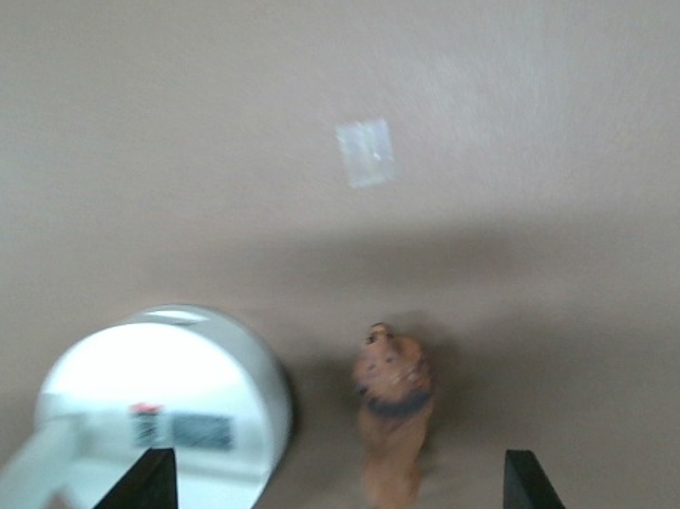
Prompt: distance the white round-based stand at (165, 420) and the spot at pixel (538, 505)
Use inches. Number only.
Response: 8

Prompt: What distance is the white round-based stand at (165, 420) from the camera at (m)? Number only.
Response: 0.28

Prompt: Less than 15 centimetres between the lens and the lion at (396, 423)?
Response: No.

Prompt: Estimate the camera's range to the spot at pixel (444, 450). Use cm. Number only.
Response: 29

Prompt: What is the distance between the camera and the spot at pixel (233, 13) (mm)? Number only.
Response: 271

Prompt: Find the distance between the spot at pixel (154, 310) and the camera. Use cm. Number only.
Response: 30

